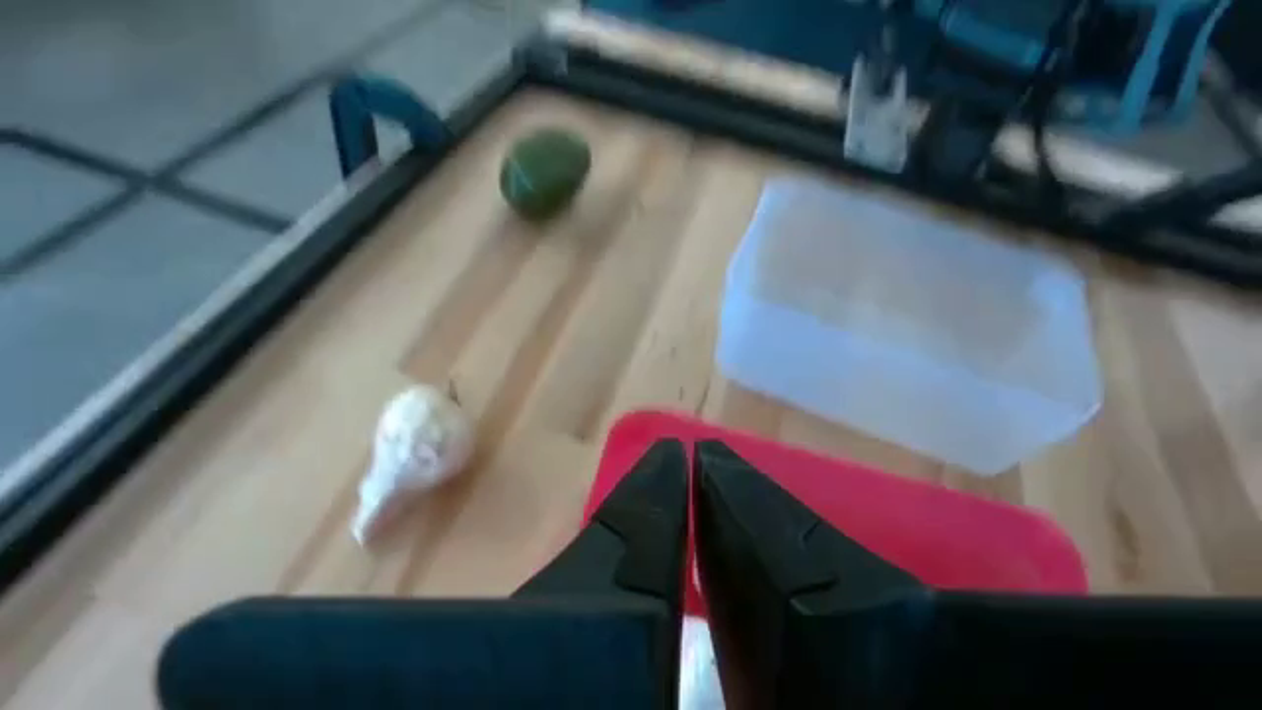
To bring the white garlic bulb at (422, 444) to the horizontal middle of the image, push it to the right.
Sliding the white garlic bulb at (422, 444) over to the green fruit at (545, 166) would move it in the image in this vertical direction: up.
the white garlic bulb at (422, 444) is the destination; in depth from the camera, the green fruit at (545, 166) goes closer
